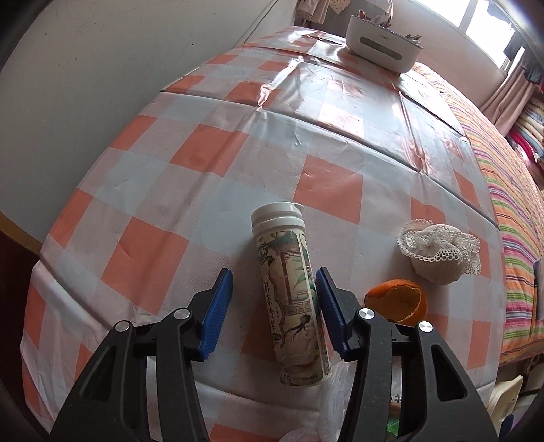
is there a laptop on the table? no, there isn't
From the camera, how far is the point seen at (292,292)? 98 millimetres
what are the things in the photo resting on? they're on a table with a shiny checked cover in white, grey and orange-brown.
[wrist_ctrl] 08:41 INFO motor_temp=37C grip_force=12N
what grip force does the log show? the log shows a grip force of 12 N.
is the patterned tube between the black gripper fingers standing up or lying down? lying down
